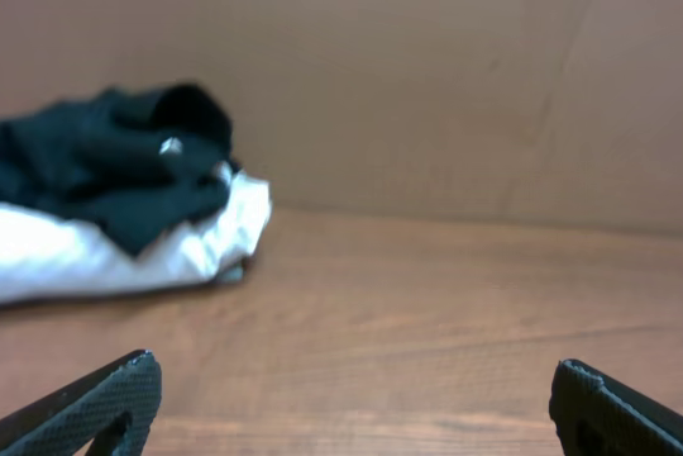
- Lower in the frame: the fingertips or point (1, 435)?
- Point (1, 435)
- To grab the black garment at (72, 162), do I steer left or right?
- Left
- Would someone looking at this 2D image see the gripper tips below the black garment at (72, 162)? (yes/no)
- Yes
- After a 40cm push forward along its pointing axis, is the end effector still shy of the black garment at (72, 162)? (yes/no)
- No
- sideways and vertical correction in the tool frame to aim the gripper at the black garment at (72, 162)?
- Left by 24.2cm; down by 2.9cm
